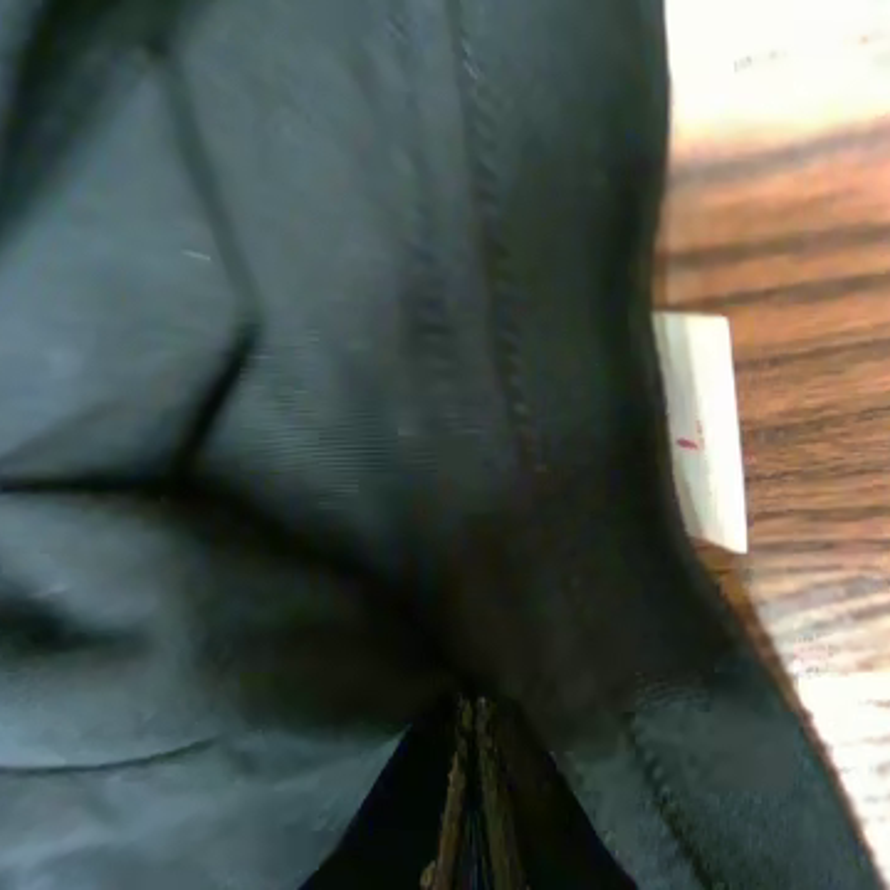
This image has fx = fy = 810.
Query: Estimate the distance from the camera to the small white label.
A: 28 cm B: 16 cm C: 50 cm D: 9 cm
Result: D
Query: Tell me how long the small white label is, end to end. Answer in centimeters. No need to be exact.
Result: 3 cm.
